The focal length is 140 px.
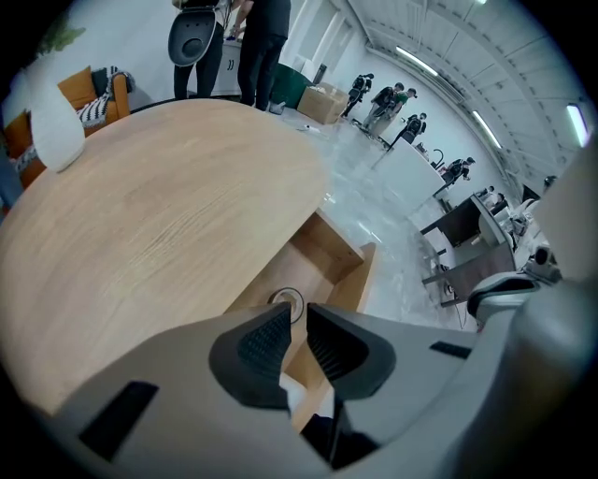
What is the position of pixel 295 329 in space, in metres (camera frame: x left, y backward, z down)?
(0.006, -0.200, 0.153)

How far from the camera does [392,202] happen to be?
1.382 meters

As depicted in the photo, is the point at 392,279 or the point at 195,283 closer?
the point at 195,283

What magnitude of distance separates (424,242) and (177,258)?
1.920m

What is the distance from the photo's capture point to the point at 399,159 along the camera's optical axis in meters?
1.357

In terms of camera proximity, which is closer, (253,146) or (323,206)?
(253,146)

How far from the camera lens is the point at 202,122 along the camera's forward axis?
0.630ft

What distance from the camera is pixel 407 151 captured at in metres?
1.242

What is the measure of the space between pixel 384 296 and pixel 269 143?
2.977 feet

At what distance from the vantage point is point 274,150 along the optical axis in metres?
0.213

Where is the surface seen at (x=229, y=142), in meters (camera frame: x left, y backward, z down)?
(0.110, -0.184, -0.144)

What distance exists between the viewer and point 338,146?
1.634 metres

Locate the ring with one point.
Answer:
(296,294)

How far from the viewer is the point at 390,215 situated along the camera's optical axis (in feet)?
3.930

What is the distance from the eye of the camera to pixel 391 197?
4.731 ft

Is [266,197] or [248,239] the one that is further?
[266,197]

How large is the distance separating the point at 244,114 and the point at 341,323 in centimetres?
40.6

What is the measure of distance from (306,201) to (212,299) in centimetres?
14.6
